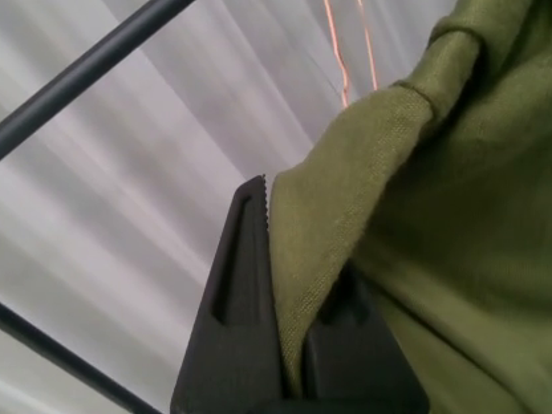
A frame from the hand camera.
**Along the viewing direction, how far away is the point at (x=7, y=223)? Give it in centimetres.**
95.3 cm

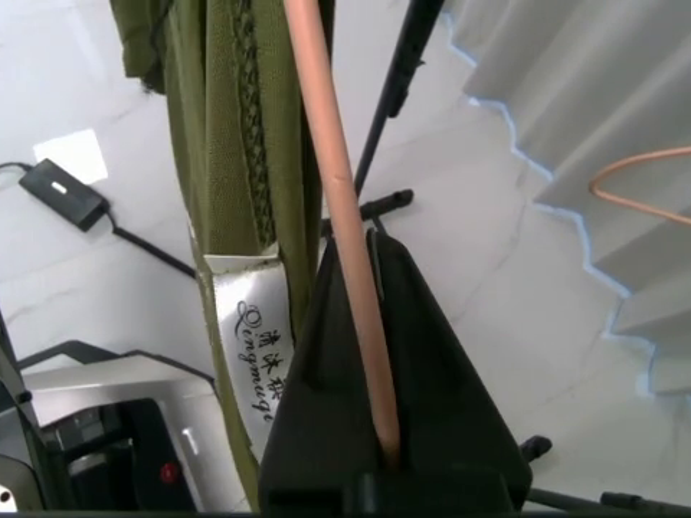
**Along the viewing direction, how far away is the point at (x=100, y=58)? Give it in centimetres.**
133.0 cm

